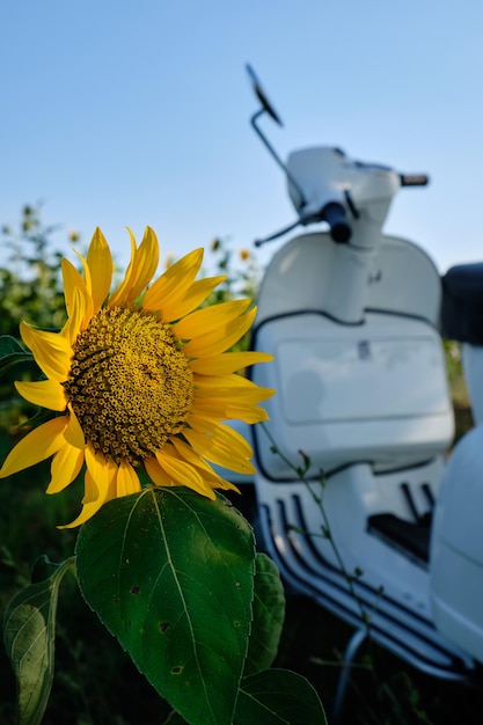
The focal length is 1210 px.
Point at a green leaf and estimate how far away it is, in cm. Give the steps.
Location: (265, 616)
Endpoints: (258, 671), (270, 558)
Size in the image = √((270 − 258)² + (671 − 558)²) = 114 px
Actual size ≈ 9.2 cm
Depth = focal length × actual size / size in the image = 1210 × 9.2 / 114 = 97.6 cm
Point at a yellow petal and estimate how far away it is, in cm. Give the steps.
Location: (100, 268)
Endpoints: (97, 227), (100, 308)
Size in the image = √((100 − 97)² + (308 − 227)²) = 81 px
Actual size ≈ 5.8 cm
Depth = focal length × actual size / size in the image = 1210 × 5.8 / 81 = 86.6 cm
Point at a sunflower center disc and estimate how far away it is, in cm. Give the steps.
Location: (129, 383)
Endpoints: (121, 307), (137, 463)
Size in the image = √((137 − 121)² + (463 − 307)²) = 157 px
Actual size ≈ 11.2 cm
Depth = focal length × actual size / size in the image = 1210 × 11.2 / 157 = 86.3 cm
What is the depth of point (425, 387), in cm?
241.5
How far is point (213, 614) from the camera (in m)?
0.817
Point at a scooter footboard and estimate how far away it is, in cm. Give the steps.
Location: (363, 590)
Endpoints: (256, 481), (467, 675)
Size in the image = √((467 − 256)² + (675 − 481)²) = 287 px
Actual size ≈ 50.4 cm
Depth = focal length × actual size / size in the image = 1210 × 50.4 / 287 = 212.5 cm
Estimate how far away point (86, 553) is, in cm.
82.2
